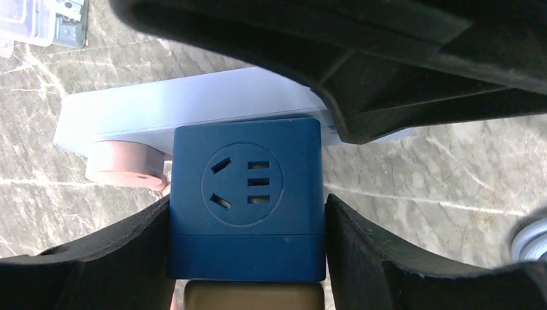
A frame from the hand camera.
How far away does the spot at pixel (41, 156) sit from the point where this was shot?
12.0 inches
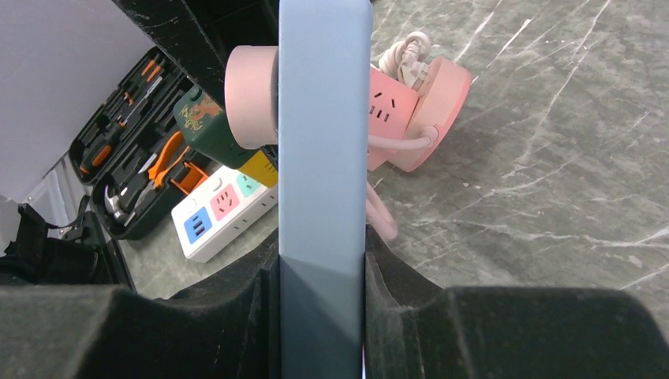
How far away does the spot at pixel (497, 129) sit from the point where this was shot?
12.7 inches
